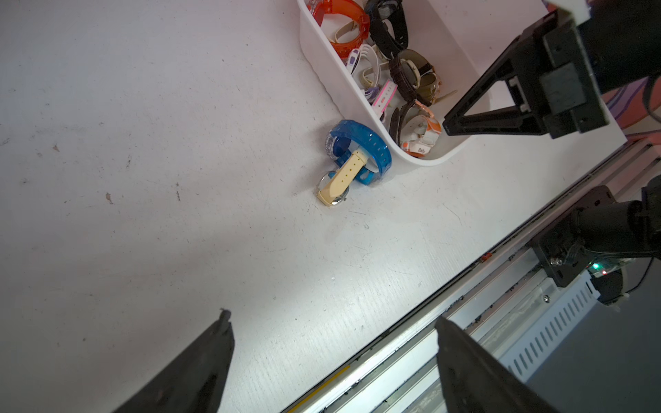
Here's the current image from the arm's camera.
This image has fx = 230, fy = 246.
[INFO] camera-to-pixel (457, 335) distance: 0.081 metres.
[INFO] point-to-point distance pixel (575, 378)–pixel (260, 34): 0.569 metres.
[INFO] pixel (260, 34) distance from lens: 0.289 metres.
